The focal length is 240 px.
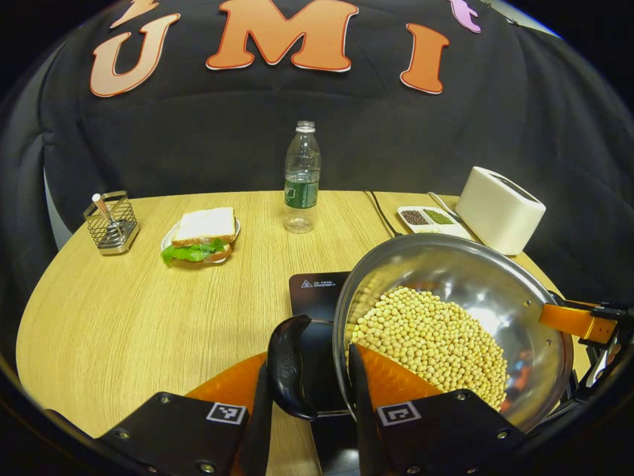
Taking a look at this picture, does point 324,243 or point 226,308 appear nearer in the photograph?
point 226,308

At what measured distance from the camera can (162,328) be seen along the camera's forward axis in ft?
0.72

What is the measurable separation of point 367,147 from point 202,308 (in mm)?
562

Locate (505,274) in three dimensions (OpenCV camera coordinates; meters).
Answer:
(0.210, 0.045, 0.197)

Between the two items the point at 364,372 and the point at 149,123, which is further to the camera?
the point at 149,123

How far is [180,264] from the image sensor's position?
0.31 metres

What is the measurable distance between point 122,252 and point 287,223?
1.038 ft

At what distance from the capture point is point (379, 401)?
0.243 feet

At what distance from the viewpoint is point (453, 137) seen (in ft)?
1.84

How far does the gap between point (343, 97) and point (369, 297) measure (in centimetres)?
52.3

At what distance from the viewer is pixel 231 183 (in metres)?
0.60

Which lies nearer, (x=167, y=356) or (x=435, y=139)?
(x=167, y=356)

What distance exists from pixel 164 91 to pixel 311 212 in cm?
52.6

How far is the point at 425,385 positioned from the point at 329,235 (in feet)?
1.11

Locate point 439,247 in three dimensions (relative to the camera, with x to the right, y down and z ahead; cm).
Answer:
(12.2, 1.1, 21.3)

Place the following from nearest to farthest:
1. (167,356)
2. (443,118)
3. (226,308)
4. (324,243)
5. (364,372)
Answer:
1. (364,372)
2. (167,356)
3. (226,308)
4. (324,243)
5. (443,118)

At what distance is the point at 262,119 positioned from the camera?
49.2 cm

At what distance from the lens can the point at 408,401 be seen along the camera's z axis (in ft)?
0.22

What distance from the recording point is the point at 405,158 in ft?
1.98

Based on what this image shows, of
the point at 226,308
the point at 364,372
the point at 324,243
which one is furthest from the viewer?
the point at 324,243

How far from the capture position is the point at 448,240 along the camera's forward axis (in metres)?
0.21

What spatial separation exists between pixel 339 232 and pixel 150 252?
0.33 meters

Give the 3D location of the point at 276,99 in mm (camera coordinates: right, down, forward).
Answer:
(-95, -370, 462)
